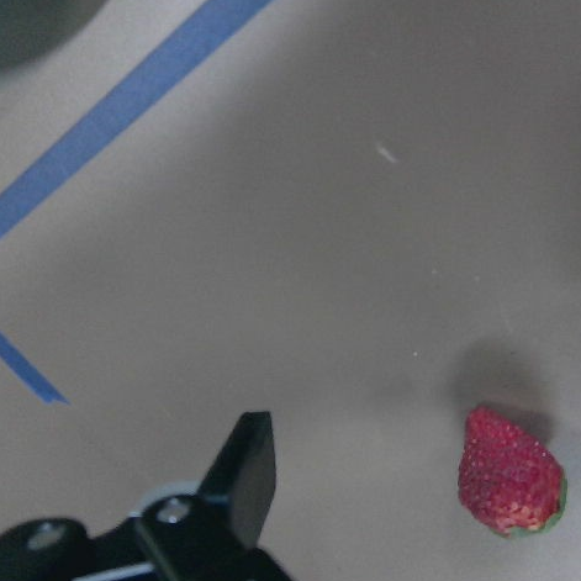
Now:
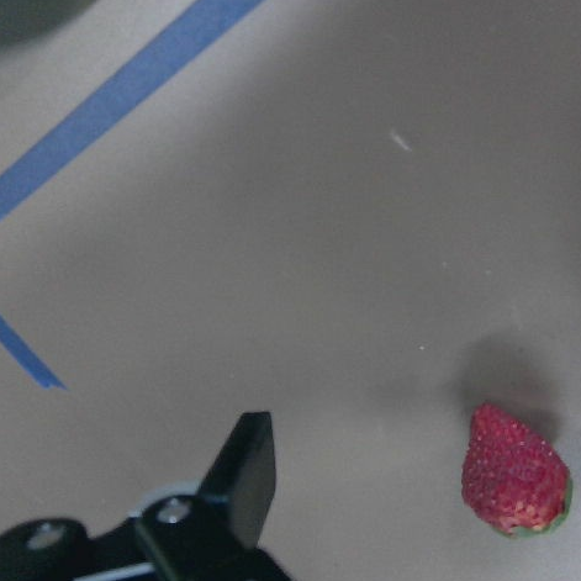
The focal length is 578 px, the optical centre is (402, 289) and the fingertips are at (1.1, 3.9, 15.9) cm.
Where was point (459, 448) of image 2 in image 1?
[455, 451]
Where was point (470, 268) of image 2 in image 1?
[458, 275]
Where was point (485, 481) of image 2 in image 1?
[480, 483]
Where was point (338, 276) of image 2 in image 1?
[330, 287]
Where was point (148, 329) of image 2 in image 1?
[146, 343]
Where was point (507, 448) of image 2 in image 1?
[501, 450]
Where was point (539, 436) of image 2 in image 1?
[532, 437]
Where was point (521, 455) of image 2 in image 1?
[515, 457]
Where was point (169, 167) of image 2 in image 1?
[162, 184]
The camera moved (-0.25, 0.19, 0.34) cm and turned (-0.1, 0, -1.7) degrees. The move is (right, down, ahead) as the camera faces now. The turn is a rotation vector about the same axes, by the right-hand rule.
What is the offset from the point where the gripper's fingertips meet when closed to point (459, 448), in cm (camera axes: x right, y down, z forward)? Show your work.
Same point in image 1: (455, 451)
Lens distortion: small
Without the rotation = (455, 451) rotated by (0.1, 0, 1.7) degrees = (450, 451)
Parallax in x = 450 - 459 = -9 px, too small to triangulate
Depth by eye ~ 18.8 cm
Right of the camera = (x - centre x) * depth / focal length = (459 - 402) * 18.8 / 578 = 1.9 cm
Down from the camera = (y - centre y) * depth / focal length = (448 - 289) * 18.8 / 578 = 5.2 cm
From the fingertips = (right, down, depth) - fingertips = (1.9, 5.2, 18.8) - (1.1, 3.9, 15.9) = (0.8, 1.3, 2.9) cm
Between the fingers? no
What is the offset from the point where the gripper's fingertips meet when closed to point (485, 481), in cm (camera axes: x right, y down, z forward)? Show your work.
Same point in image 1: (480, 483)
Lens distortion: small
Without the rotation = (480, 483) rotated by (0.1, 0, 1.7) degrees = (474, 484)
Parallax in x = 474 - 485 = -11 px
Pixels from centre = 474 - 402 = 72 px
Depth = (focal length * move right - pixels from centre * move ahead) / parallax = (578 * (-0.25) - 72 * 0.34) / (-11) = (-144.5 - 24.48) / (-11) = -168.98 / (-11) = 15.4 cm
Right of the camera = (x - centre x) * depth / focal length = (485 - 402) * 15.4 / 578 = 2.2 cm
Down from the camera = (y - centre y) * depth / focal length = (481 - 289) * 15.4 / 578 = 5.1 cm
From the fingertips = (right, down, depth) - fingertips = (2.2, 5.1, 15.4) - (1.1, 3.9, 15.9) = (1.1, 1.2, -0.5) cm
Between the fingers? maybe
